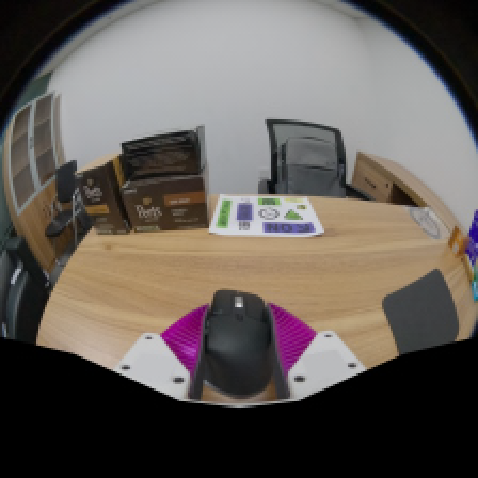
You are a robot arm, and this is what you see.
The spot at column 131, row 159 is 13.5 centimeters above the table.
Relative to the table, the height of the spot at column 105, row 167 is 13.9 centimeters.
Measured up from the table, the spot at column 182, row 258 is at 0.0 centimeters.
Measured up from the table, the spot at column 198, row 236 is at 0.0 centimeters.
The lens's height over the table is 19.8 centimeters.
